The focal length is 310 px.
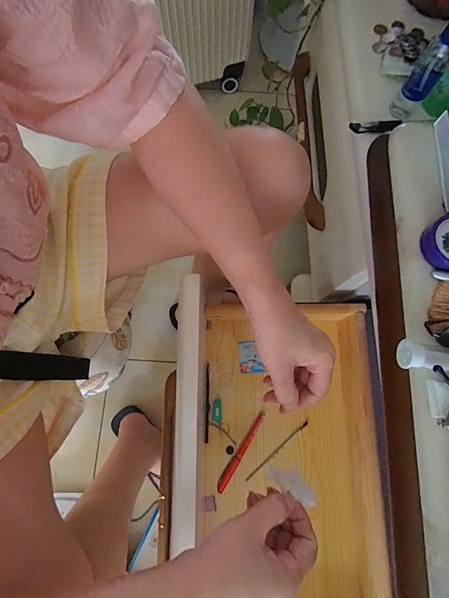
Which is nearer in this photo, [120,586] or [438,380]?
[120,586]

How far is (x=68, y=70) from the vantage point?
20.2 centimetres

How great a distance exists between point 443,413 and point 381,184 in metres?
0.244

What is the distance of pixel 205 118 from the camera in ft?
0.905

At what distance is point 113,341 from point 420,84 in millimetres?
587

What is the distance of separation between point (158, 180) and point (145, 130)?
42 mm

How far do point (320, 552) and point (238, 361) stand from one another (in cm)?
29.8

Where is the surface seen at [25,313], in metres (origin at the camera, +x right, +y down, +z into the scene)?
(-0.215, 0.015, 0.337)

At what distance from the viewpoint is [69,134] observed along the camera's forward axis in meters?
0.252

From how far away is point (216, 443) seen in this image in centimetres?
49.7

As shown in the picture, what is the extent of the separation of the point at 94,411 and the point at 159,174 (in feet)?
2.122

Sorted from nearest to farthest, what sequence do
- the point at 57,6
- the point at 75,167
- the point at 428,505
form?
the point at 57,6 → the point at 428,505 → the point at 75,167

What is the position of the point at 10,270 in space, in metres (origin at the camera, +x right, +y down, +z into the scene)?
(-0.181, -0.024, 0.264)

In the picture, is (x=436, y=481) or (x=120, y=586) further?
(x=436, y=481)

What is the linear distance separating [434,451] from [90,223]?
0.408 metres

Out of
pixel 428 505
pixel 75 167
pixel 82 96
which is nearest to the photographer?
pixel 82 96

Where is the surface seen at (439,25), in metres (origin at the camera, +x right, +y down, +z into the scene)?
(0.311, -0.395, 0.450)

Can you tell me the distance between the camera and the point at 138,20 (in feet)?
0.695

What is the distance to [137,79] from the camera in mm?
227

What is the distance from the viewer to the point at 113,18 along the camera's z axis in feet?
0.656

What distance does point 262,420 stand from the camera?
19.57 inches

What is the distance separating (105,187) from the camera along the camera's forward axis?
35.0 cm

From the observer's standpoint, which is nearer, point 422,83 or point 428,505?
point 428,505
